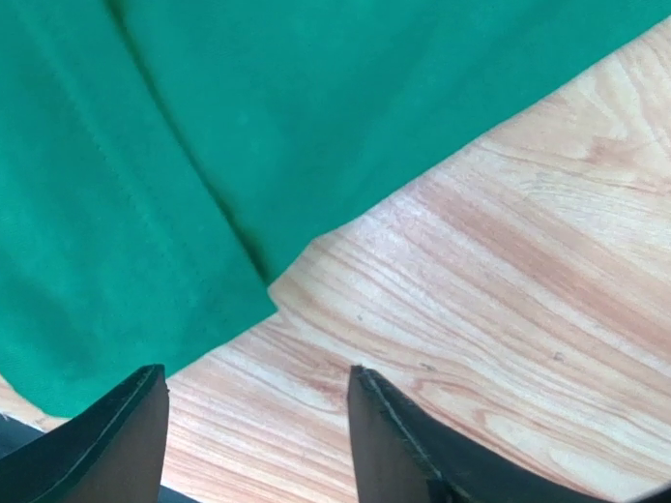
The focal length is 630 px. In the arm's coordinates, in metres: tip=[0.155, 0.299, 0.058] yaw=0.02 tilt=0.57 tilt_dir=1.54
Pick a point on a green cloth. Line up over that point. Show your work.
Green cloth: at (96, 131)
Where the gripper would land: (252, 325)
Offset right in the image ≈ -0.042 m
Offset up in the image ≈ 0.057 m
Image right, in the arm's axes = (cos(yaw), sin(yaw)) = (cos(0.02), sin(0.02)) = (1.000, 0.020)
Image up, in the arm's axes = (-sin(yaw), cos(yaw)) = (-0.020, 1.000)
Move = offset right × image right + offset up × image up = -0.042 × (1.000, 0.020) + 0.057 × (-0.020, 1.000) = (-0.043, 0.056) m
Goal = tip + move = (0.155, 0.299) + (-0.043, 0.056) = (0.112, 0.355) m
Distance to move = √((-0.043)² + 0.056²) = 0.071 m
Lined up before moving (within 0.02 m)? 0.071 ≥ 0.02, so no
